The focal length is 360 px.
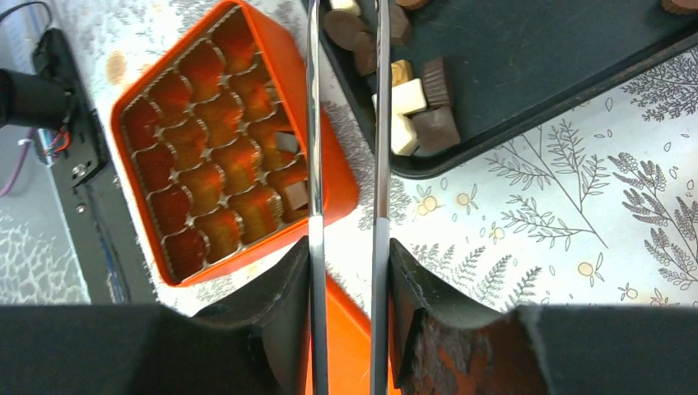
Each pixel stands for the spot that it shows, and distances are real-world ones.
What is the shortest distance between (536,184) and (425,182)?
74 millimetres

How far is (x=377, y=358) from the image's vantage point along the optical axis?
113 millimetres

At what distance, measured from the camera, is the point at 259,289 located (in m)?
0.090

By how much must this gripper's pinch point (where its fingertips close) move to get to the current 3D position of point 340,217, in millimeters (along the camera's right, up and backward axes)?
(-9, 5, -137)

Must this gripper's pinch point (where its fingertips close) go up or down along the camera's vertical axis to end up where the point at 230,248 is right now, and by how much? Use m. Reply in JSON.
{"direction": "down", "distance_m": 0.023}

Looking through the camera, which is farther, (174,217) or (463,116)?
(174,217)

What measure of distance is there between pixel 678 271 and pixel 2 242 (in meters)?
0.801

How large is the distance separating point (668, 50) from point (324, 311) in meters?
0.221

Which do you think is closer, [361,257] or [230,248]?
[361,257]

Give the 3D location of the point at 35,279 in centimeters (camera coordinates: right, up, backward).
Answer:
(-45.4, -11.1, -50.5)

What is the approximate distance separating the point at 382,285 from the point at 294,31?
10.52 inches

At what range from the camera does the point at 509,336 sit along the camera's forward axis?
4.0 cm

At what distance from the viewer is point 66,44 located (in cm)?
45.2

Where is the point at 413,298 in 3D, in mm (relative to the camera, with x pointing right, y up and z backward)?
(15, -23, -85)

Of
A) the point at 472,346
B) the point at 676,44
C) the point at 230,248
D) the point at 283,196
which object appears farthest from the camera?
the point at 230,248

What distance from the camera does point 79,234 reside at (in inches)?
17.87

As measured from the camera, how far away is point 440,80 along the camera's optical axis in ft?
0.774

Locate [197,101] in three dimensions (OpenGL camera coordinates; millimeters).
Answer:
(-136, 87, -309)

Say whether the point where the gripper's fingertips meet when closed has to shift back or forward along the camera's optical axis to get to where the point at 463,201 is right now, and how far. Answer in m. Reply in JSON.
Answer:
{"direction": "forward", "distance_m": 0.107}

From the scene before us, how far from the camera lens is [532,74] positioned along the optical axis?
0.766ft

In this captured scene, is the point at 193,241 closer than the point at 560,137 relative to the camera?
No

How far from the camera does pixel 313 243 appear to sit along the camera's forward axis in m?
0.119

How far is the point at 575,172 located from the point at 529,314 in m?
0.229

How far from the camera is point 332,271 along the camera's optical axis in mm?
303

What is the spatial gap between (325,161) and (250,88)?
0.099m

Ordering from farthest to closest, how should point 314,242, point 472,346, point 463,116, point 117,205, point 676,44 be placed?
point 117,205, point 463,116, point 676,44, point 314,242, point 472,346

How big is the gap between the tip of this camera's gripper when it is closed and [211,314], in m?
0.084
